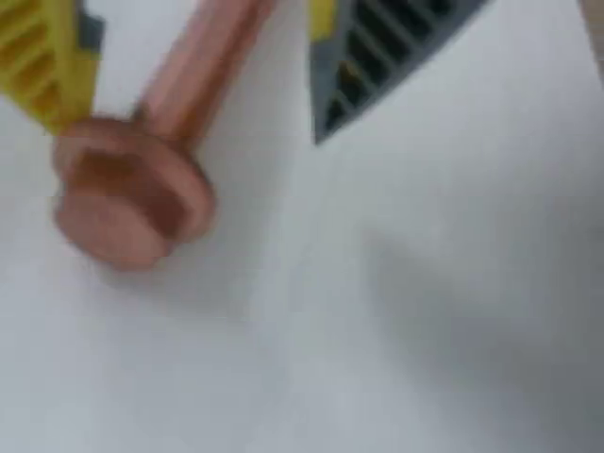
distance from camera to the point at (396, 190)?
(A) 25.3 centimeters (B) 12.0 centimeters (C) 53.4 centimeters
B
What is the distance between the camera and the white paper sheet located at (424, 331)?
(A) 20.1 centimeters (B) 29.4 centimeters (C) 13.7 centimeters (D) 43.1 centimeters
C
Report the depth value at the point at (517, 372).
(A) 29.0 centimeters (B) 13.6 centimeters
B
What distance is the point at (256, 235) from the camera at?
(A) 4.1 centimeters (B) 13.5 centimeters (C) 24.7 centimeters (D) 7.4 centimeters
B
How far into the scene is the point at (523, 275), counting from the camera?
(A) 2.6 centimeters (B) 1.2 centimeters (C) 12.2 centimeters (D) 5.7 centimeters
C
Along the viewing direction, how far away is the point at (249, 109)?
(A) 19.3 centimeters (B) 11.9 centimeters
B
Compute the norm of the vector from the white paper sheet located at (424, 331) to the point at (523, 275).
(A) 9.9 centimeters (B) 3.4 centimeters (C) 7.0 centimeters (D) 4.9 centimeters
B
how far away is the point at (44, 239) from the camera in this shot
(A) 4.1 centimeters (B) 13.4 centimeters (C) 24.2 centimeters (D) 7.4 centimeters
B
